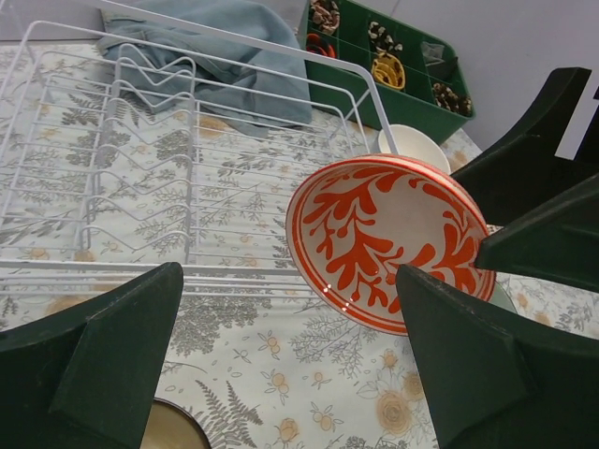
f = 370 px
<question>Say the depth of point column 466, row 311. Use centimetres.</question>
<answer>9.4 centimetres</answer>
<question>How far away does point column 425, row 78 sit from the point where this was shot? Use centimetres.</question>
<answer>63.9 centimetres</answer>
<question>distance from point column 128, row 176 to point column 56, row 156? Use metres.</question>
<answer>0.076 metres</answer>
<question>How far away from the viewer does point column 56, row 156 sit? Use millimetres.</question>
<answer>396 millimetres</answer>
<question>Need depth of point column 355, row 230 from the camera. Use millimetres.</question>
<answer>231 millimetres</answer>
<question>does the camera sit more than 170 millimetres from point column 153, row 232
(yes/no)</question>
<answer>yes</answer>
